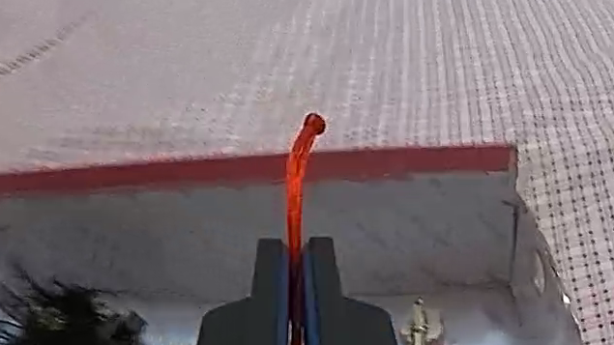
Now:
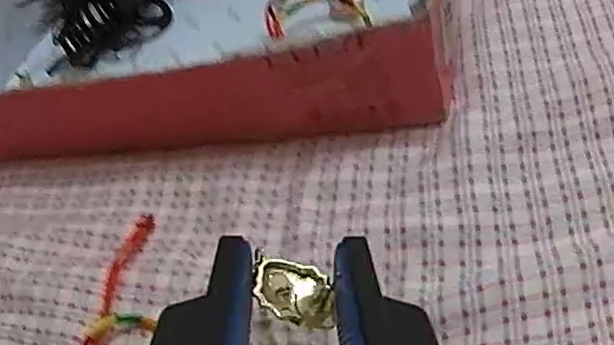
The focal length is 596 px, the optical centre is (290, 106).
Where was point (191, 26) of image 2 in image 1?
out of view
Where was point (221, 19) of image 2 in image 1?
out of view
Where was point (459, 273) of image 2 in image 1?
out of view
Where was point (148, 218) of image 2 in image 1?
out of view
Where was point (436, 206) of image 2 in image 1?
out of view
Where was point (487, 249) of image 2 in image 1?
out of view
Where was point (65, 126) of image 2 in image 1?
out of view
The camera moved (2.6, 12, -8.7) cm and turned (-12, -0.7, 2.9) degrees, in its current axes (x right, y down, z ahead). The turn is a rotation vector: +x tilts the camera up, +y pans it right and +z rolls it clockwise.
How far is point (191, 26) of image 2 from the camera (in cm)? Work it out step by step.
Same point in image 1: out of view, so can't triangulate
Depth by eye ≈ 33.0 cm
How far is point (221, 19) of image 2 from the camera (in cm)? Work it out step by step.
Same point in image 1: out of view, so can't triangulate
Depth by eye ≈ 32.5 cm
